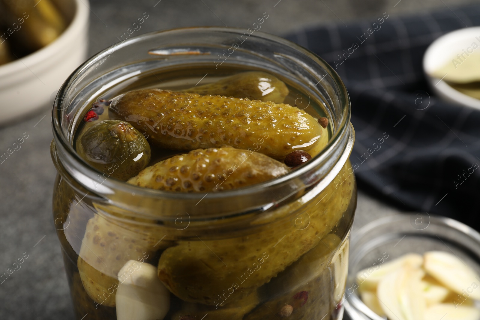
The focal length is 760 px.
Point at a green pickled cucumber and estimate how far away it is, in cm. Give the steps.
Pixel: (216, 121)
Edges: (110, 108), (320, 134)
Span in the image = sqrt((320 - 110)^2 + (134 - 108)^2) = 212 px
True span ≈ 5.9 cm
Depth = focal length * true span / span in the image = 760 * 5.9 / 212 = 21.2 cm
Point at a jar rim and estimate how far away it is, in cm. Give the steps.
Pixel: (112, 184)
Edges: (54, 129), (349, 115)
Span in the image = sqrt((349 - 54)^2 + (129 - 115)^2) = 295 px
True span ≈ 7.7 cm
Depth = focal length * true span / span in the image = 760 * 7.7 / 295 = 19.8 cm
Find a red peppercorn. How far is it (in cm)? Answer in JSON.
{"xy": [296, 158], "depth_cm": 20.3}
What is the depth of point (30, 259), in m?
0.316
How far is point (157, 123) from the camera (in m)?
0.215
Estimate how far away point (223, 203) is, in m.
0.183
